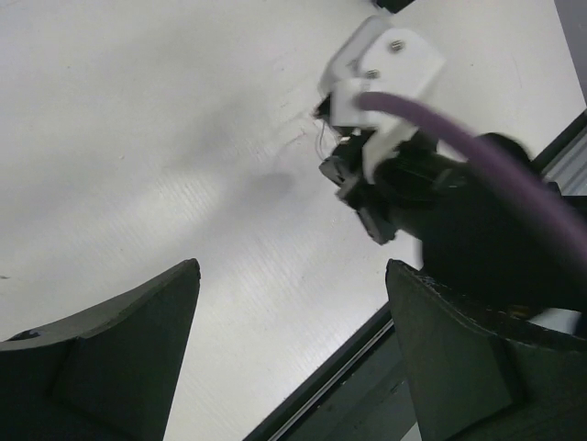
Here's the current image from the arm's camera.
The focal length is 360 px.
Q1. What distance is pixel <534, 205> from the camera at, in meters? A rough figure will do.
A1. Depth: 0.12m.

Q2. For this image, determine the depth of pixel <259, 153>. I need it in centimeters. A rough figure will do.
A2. Looks like 37cm.

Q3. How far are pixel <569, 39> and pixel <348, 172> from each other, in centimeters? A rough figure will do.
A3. About 62cm, straight-line.

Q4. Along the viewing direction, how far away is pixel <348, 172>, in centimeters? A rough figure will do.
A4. It's roughly 22cm from the lens.

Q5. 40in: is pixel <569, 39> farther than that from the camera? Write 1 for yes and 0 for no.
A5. 0

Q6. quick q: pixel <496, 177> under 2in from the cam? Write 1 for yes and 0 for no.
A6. 0

